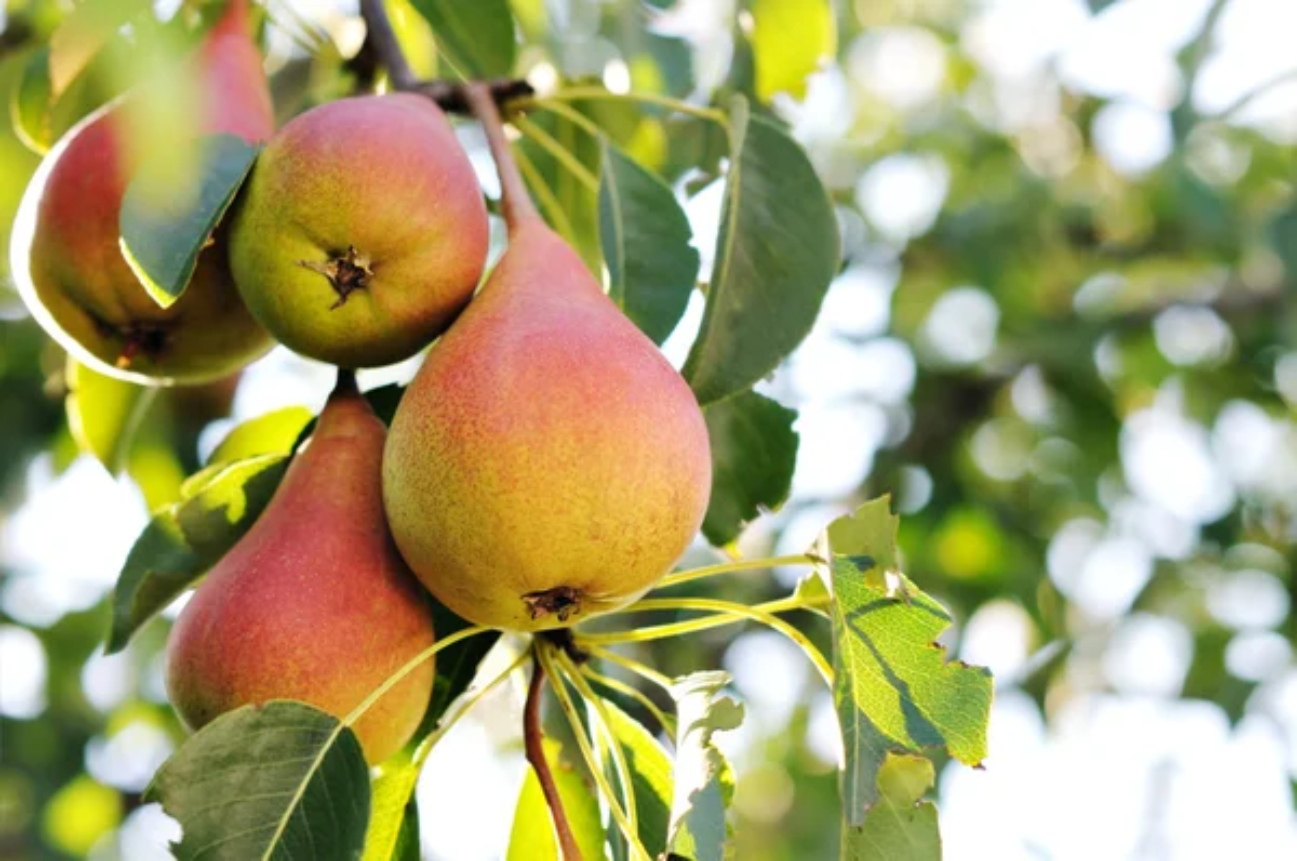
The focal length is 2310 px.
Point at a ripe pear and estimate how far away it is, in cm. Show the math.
Pixel: (543, 444)
Edges: (478, 89), (547, 626)
Apparent size = √((547 - 478)² + (626 - 89)²) = 541 px
Physical size ≈ 9.8 cm
Depth = focal length · physical size / apparent size = 2310 · 9.8 / 541 = 41.8 cm
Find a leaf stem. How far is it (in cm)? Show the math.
Pixel: (714, 621)
Edges: (580, 637), (813, 643)
Apparent size = √((813 - 580)² + (643 - 637)²) = 233 px
Physical size ≈ 4.9 cm
Depth = focal length · physical size / apparent size = 2310 · 4.9 / 233 = 48.6 cm
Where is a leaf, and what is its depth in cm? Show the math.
Pixel: (893, 663)
Edges: (859, 511), (911, 749)
Apparent size = √((911 - 859)² + (749 - 511)²) = 244 px
Physical size ≈ 4.6 cm
Depth = focal length · physical size / apparent size = 2310 · 4.6 / 244 = 43.5 cm
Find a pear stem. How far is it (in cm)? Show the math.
Pixel: (502, 161)
Edges: (476, 83), (524, 223)
Apparent size = √((524 - 476)² + (223 - 83)²) = 148 px
Physical size ≈ 3.2 cm
Depth = focal length · physical size / apparent size = 2310 · 3.2 / 148 = 49.9 cm
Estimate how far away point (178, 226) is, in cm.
44.3
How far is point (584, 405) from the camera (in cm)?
41.7
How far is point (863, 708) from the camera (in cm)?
42.4
